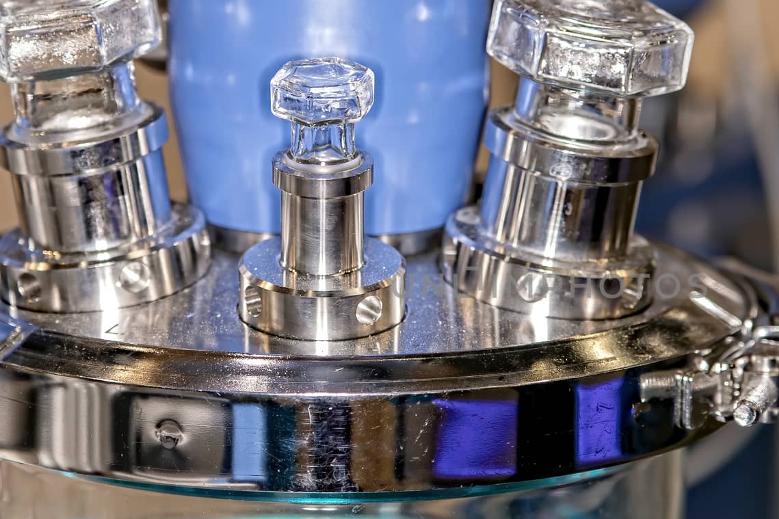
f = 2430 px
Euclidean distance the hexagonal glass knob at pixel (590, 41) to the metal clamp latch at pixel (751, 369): 0.075 m
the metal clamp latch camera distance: 0.496 m
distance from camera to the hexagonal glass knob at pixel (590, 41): 0.480 m
